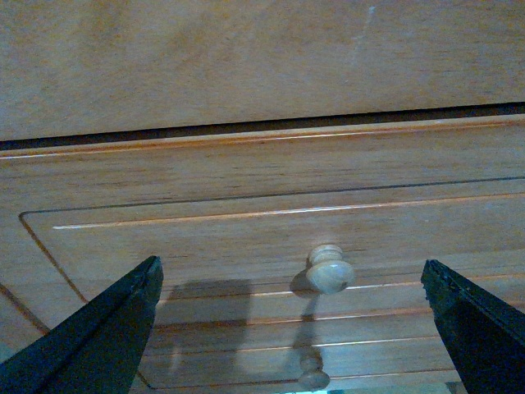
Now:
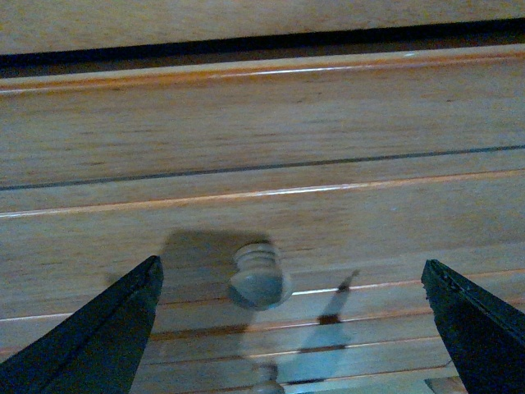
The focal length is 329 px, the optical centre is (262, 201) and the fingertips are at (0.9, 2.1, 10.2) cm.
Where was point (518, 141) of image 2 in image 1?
[516, 174]
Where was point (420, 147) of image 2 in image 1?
[446, 178]
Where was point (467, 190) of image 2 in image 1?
[479, 208]
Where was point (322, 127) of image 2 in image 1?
[382, 165]
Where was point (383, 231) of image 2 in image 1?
[418, 237]
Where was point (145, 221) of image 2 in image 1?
[254, 226]
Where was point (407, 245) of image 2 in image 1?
[435, 249]
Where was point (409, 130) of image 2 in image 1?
[439, 167]
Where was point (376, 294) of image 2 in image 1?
[410, 291]
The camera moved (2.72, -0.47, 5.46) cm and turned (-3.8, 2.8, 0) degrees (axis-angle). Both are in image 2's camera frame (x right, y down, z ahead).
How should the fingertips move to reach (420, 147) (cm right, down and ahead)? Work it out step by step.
Same point in image 1: (446, 178)
Lens distortion: small, but the shift is too small to rely on once the turn is undone
Depth ~ 9.4 cm
Right of the camera = (x - centre x) * depth / focal length = (420 - 262) * 9.4 / 329 = 4.5 cm
Down from the camera = (y - centre y) * depth / focal length = (147 - 201) * 9.4 / 329 = -1.5 cm
Offset = (right, down, depth) - fingertips = (4.5, -1.5, 9.4) - (0.9, 2.1, 10.2) = (3.6, -3.6, -0.8) cm
Would closing now pinch that exact spot? no
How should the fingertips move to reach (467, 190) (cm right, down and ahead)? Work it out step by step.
Same point in image 1: (479, 208)
Lens distortion: small, but the shift is too small to rely on once the turn is undone
Depth ~ 10.8 cm
Right of the camera = (x - centre x) * depth / focal length = (467 - 262) * 10.8 / 329 = 6.7 cm
Down from the camera = (y - centre y) * depth / focal length = (190 - 201) * 10.8 / 329 = -0.4 cm
Offset = (right, down, depth) - fingertips = (6.7, -0.4, 10.8) - (0.9, 2.1, 10.2) = (5.8, -2.5, 0.6) cm
Would closing now pinch that exact spot? no
